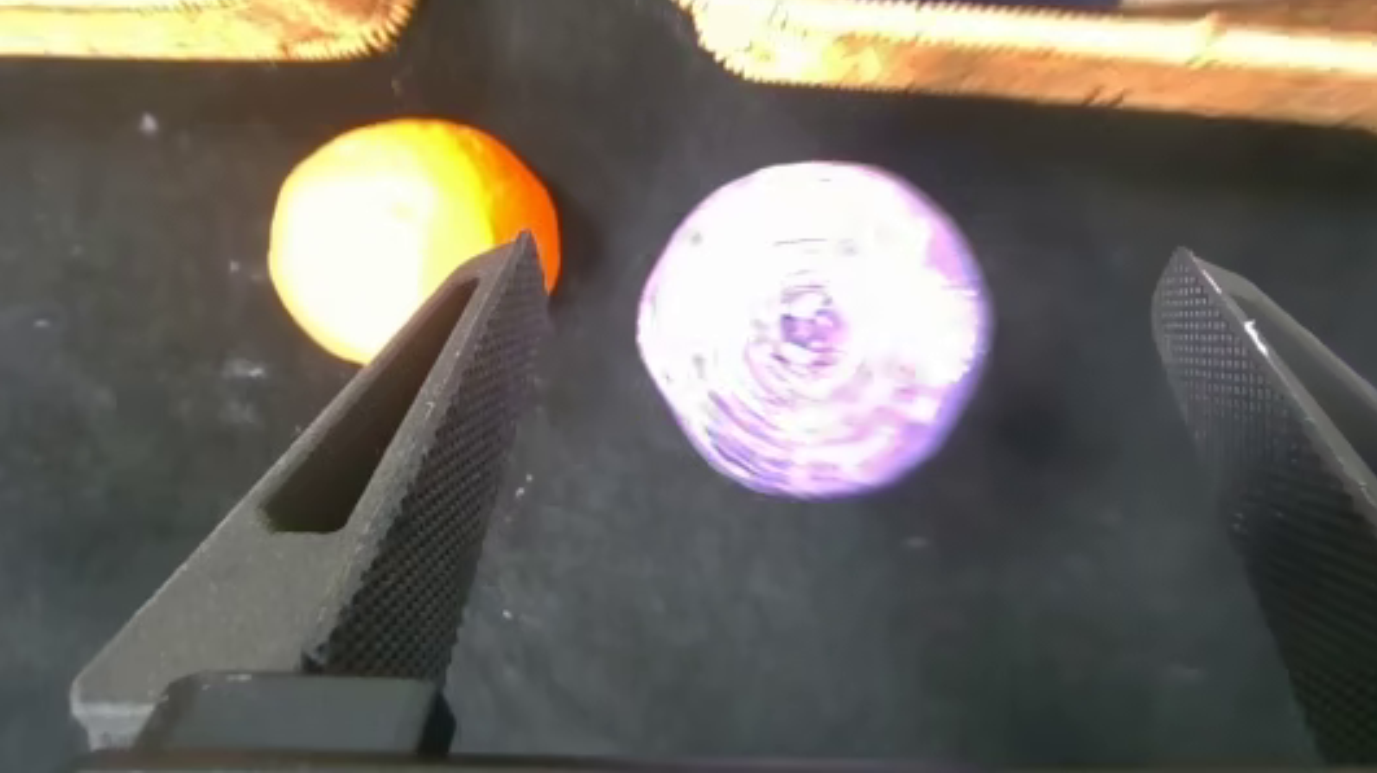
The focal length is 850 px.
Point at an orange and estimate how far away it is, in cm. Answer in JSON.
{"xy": [377, 229], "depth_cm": 21.1}
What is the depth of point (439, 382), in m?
0.094
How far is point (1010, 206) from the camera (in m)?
0.262
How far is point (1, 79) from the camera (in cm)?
28.9
